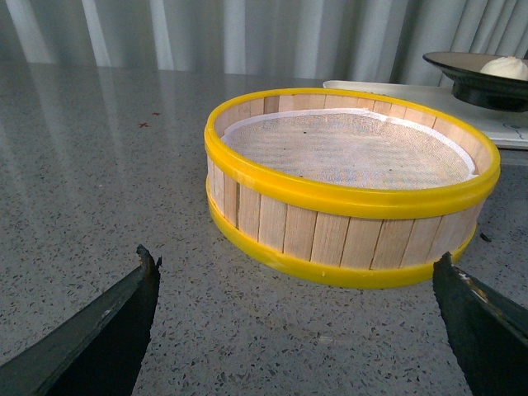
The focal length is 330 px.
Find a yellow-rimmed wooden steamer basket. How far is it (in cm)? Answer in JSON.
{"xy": [323, 233], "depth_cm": 18.4}
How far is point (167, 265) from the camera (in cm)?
21.1
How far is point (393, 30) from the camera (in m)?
0.66
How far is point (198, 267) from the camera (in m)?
0.21
